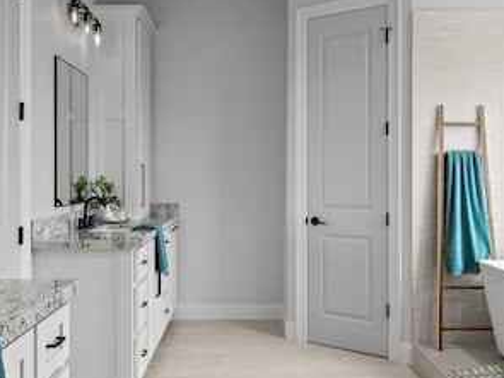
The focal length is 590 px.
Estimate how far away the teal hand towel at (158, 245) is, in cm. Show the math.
Opposite edges: (139, 223), (169, 274)
Real size ≈ 37.2 cm
Size in pixels = sqrt((169 - 139)^2 + (274 - 223)^2) = 59 px
Depth = focal length * real size / size in pixels = 590 * 37.2 / 59 = 372.0 cm
